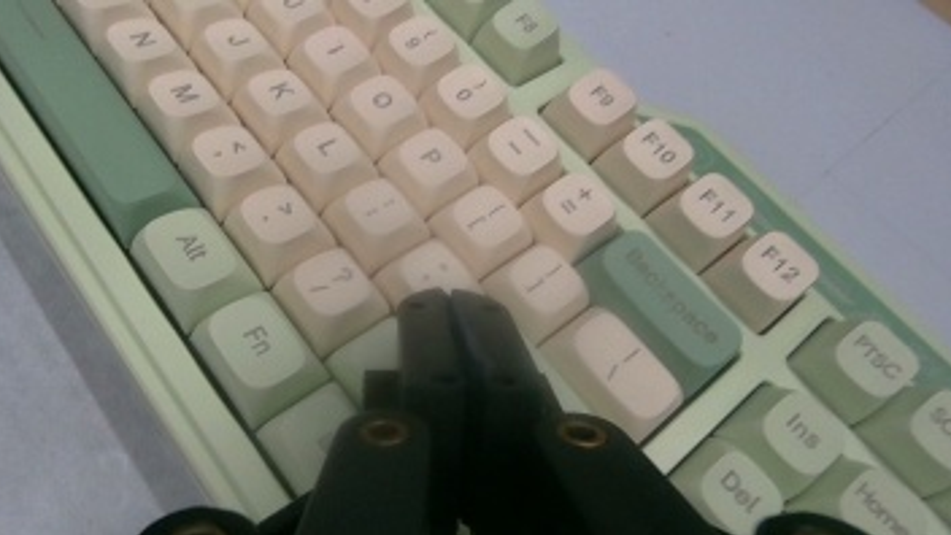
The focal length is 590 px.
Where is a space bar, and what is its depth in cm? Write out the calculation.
Position in the image: (131, 182)
Endpoints: (44, 127), (108, 82)
Apparent size = sqrt((108 - 44)^2 + (127 - 82)^2) = 78 px
Real size ≈ 1.7 cm
Distance = focal length * real size / apparent size = 590 * 1.7 / 78 = 12.9 cm
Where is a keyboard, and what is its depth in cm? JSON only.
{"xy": [282, 160], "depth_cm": 13.0}
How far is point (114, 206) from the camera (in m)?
0.117
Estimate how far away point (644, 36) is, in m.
0.224
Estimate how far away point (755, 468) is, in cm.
11.2
